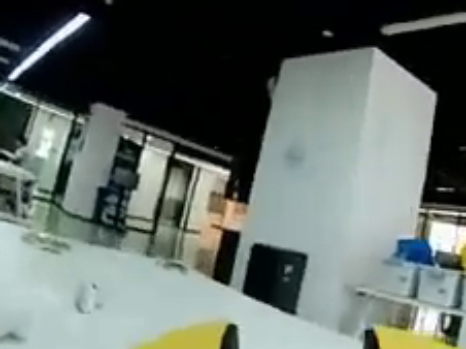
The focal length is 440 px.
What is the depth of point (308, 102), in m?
3.635
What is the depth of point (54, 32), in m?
4.795
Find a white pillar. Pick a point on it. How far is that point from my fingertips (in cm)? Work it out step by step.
Where the fingertips would meet: at (336, 294), depth ≈ 12.8 cm
White pillar: at (343, 162), depth ≈ 317.3 cm
Forward = object depth - fingertip depth = 317.3 - 12.8 = 304.5 cm
Right of the fingertips ≈ 30.0 cm
Down from the fingertips ≈ 27.8 cm
Distance = √(forward² + right² + down²) = √(304.5² + 30.0² + 27.8²) = 307.2 cm
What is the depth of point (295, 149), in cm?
353.0
